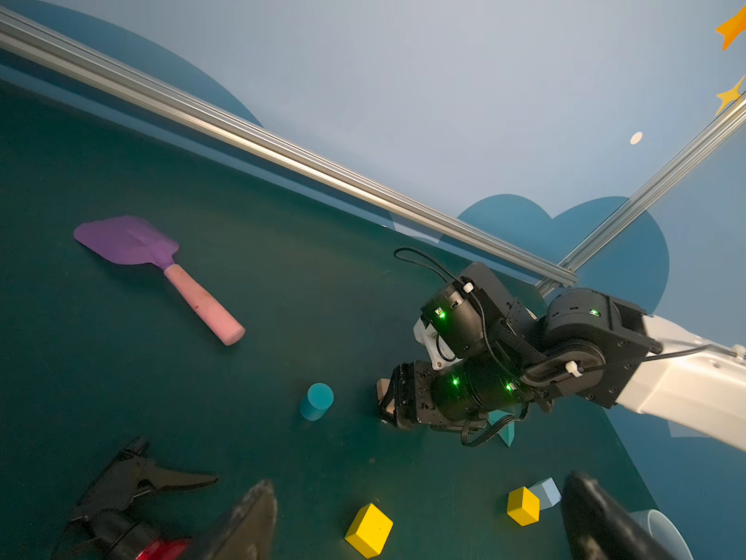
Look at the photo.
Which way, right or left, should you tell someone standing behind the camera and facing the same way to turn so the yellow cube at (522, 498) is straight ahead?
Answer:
right
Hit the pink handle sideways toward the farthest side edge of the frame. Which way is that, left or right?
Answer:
right
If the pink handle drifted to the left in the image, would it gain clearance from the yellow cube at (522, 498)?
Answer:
yes
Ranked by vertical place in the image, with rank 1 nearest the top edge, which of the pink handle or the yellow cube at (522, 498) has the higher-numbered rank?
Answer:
the yellow cube
